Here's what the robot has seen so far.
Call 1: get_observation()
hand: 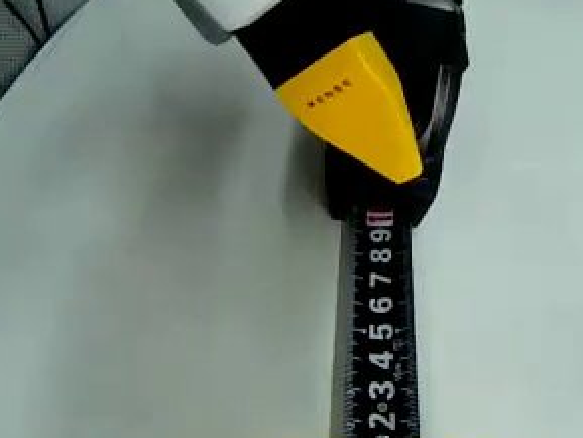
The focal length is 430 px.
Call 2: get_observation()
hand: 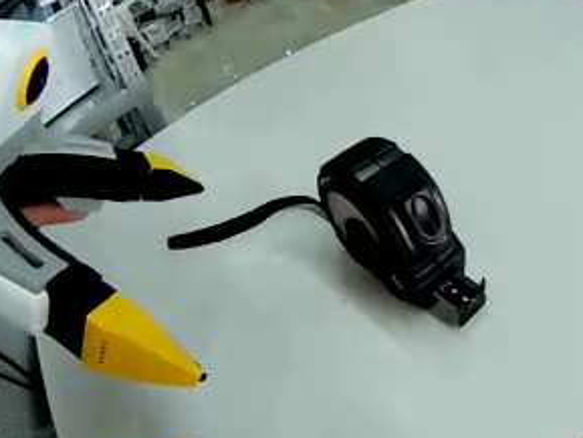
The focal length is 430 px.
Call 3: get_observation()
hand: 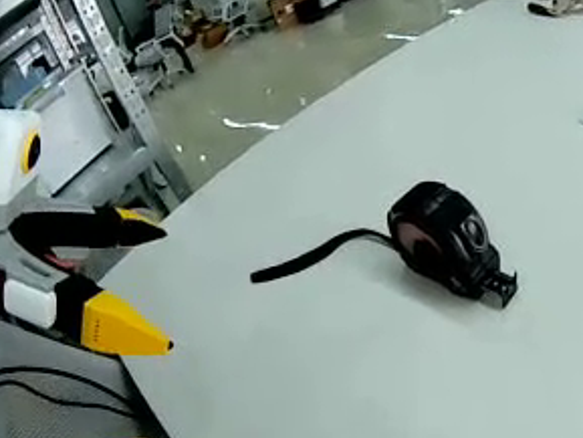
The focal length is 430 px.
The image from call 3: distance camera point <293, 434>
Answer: The camera is separated from point <293, 434> by 303 millimeters.
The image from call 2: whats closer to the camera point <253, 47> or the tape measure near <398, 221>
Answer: Of point <253, 47> and the tape measure near <398, 221>, the lower depth value goes to the tape measure near <398, 221>.
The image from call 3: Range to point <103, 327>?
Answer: Judging by eye, point <103, 327> is 203 millimeters from the camera.
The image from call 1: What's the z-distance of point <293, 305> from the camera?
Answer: Measured from the camera, point <293, 305> is 152 millimeters away.
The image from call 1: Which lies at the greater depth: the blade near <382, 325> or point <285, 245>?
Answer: Comparing how far the blade near <382, 325> and point <285, 245> are from the camera, the farther is point <285, 245>.
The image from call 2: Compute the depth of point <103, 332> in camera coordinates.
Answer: From where the picture was taken, point <103, 332> is about 140 millimeters away.
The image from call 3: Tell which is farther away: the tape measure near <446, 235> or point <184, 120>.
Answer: Comparing point <184, 120> and the tape measure near <446, 235>, the more distant object is point <184, 120>.
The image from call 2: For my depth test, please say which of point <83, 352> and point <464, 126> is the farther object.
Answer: When point <83, 352> and point <464, 126> are compared by camera distance, the farther is point <464, 126>.
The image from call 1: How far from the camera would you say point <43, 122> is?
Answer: Looking through the camera, point <43, 122> is about 237 millimeters away.
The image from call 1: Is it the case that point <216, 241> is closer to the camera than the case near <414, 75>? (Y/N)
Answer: N
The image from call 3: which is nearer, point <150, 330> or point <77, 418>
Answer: Depth-wise, of point <150, 330> and point <77, 418>, the nearer is point <150, 330>.
